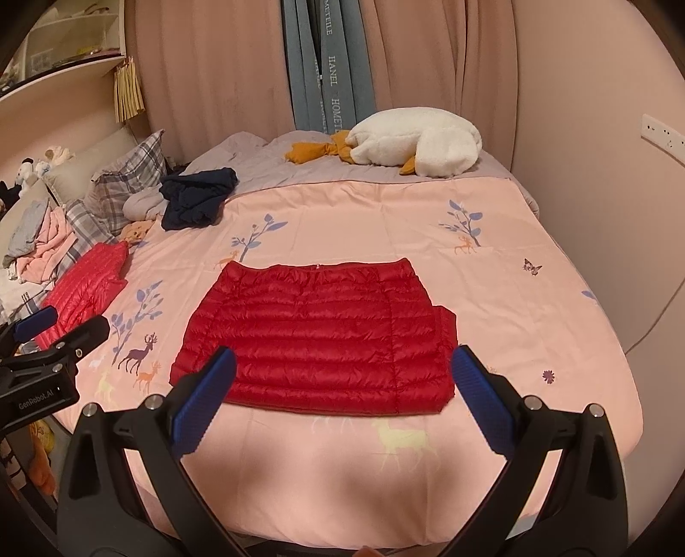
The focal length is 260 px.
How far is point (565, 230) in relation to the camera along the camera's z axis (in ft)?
2.966

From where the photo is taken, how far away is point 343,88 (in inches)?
46.19

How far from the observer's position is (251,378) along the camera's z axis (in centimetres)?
32.2

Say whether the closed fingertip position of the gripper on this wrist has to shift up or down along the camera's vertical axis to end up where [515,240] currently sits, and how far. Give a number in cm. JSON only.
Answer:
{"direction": "up", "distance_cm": 12.1}

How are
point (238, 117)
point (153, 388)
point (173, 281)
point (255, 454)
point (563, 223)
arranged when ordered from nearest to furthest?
point (255, 454), point (153, 388), point (173, 281), point (563, 223), point (238, 117)

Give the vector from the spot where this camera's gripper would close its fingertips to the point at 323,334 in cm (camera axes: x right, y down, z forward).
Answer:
(-2.8, 5.0, 22.7)

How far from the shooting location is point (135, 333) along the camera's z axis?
476mm

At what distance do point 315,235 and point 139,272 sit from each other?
593mm

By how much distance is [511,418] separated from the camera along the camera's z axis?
0.198ft

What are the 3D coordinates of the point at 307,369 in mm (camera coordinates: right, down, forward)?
(-46, 126, 323)

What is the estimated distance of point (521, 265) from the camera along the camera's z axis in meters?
0.522

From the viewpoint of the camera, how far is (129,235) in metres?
0.809

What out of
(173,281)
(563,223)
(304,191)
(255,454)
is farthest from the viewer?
(563,223)

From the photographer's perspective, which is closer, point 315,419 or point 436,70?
point 315,419

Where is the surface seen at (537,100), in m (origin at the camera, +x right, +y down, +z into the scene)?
(1.011, -0.893, 0.863)

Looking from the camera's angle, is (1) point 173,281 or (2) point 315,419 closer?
(2) point 315,419

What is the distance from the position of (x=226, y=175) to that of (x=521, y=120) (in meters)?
1.563

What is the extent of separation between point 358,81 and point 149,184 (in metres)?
1.244

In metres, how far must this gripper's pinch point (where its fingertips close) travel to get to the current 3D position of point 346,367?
0.213

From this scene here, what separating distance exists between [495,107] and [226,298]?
159.8cm

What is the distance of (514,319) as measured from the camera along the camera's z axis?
1.372ft

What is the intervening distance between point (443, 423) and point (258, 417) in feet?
0.883

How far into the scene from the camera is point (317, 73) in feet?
3.661

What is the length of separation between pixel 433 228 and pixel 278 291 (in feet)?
1.453

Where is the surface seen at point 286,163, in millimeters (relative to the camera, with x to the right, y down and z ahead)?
(-245, -471, 1055)

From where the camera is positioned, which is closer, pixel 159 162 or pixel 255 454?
pixel 255 454

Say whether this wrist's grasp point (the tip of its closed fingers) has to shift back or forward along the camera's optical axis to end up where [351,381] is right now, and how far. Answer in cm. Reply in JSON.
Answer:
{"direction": "forward", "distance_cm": 18.4}
